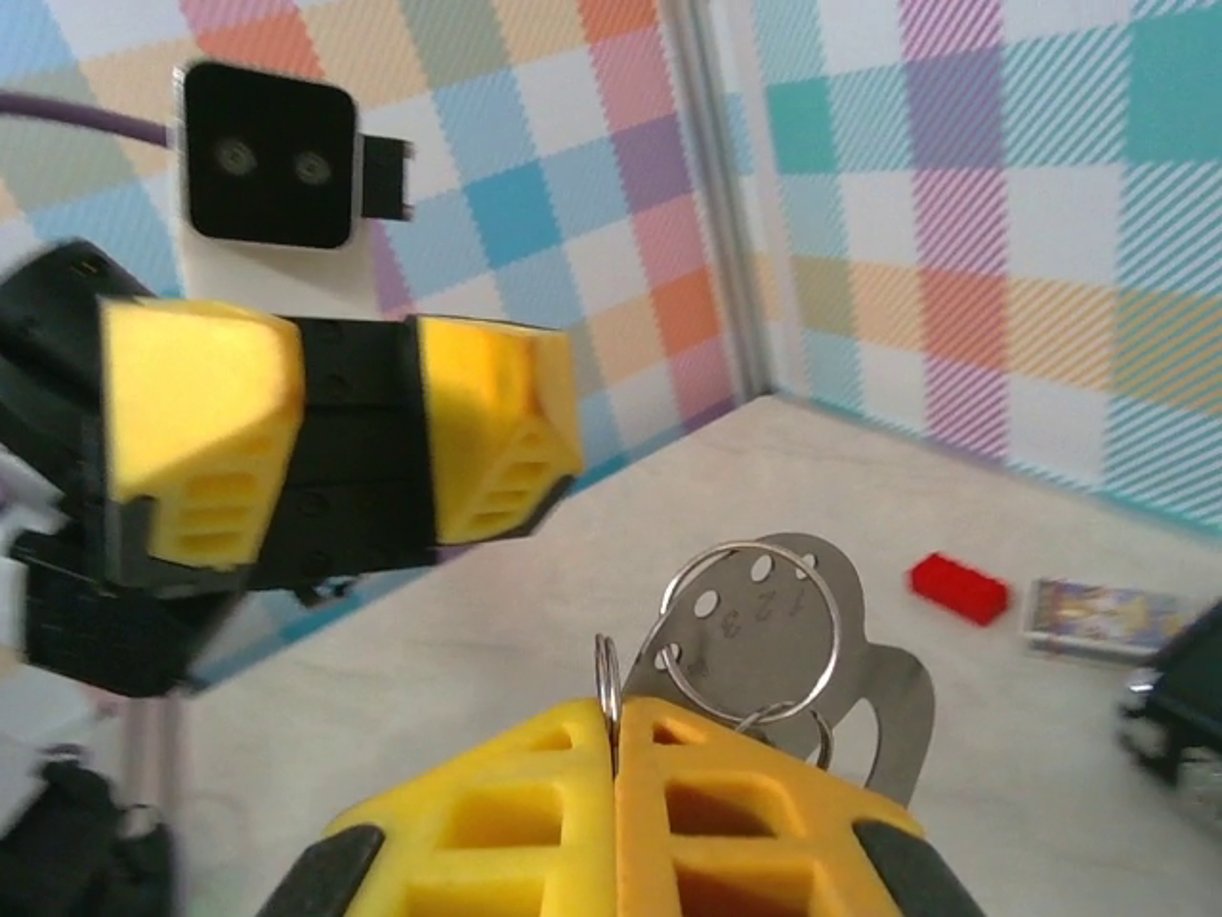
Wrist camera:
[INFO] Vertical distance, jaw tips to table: 33.1 centimetres
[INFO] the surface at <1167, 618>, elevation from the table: 2.0 centimetres
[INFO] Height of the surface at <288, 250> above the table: 38.4 centimetres
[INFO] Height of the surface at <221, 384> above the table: 37.6 centimetres
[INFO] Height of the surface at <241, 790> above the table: 0.0 centimetres
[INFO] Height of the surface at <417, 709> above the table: 0.0 centimetres
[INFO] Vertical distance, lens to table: 40.4 centimetres
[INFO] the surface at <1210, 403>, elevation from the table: 8.8 centimetres
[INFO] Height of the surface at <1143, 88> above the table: 30.0 centimetres
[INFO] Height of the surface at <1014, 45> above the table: 33.9 centimetres
